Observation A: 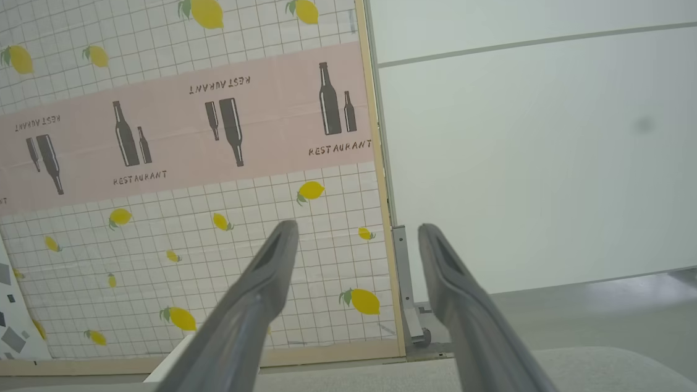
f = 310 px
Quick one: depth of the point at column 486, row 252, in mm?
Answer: 1031 mm
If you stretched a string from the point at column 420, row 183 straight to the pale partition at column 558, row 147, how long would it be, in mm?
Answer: 441 mm
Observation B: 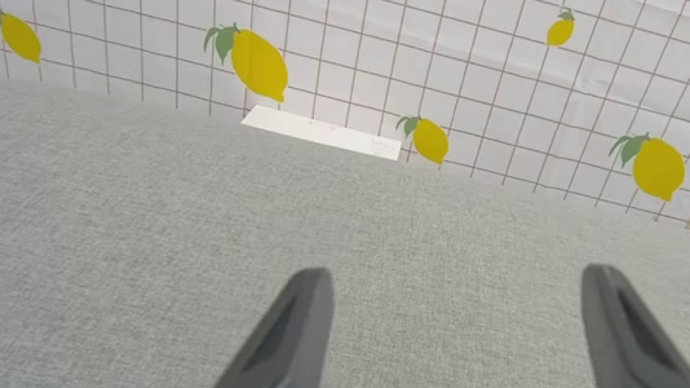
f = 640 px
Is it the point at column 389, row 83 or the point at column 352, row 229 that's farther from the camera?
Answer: the point at column 389, row 83
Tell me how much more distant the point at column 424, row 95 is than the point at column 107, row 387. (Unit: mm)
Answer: 670 mm
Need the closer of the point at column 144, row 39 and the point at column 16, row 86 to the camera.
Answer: the point at column 16, row 86
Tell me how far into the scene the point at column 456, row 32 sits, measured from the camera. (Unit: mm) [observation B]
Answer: 836 mm
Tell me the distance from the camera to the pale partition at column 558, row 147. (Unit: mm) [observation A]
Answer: 961 mm
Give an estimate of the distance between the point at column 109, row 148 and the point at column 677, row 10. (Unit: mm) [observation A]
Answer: 1741 mm
